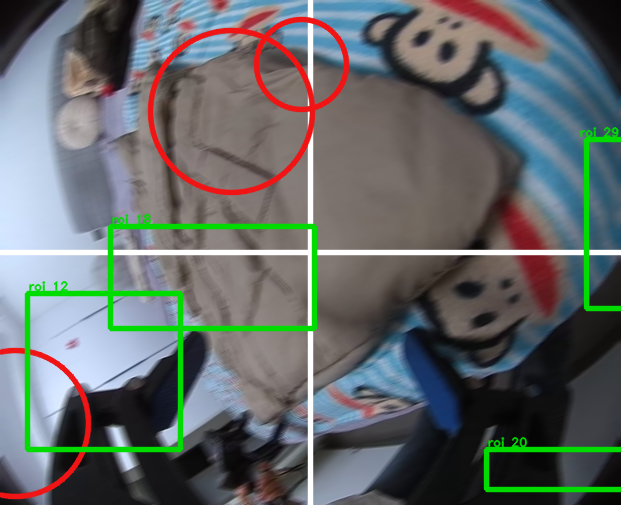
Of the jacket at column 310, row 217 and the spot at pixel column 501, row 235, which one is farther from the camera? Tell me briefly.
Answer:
the jacket at column 310, row 217
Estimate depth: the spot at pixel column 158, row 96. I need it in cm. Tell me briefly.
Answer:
Looks like 20.0 centimetres.
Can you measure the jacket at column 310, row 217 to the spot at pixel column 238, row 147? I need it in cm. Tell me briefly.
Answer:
Looks like 8.9 centimetres.
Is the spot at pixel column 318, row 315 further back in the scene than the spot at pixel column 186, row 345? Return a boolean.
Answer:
true
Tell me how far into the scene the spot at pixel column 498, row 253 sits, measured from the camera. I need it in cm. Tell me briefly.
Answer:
Depth: 6.4 centimetres.
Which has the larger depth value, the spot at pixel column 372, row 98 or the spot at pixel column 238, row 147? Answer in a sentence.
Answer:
I think the spot at pixel column 238, row 147.
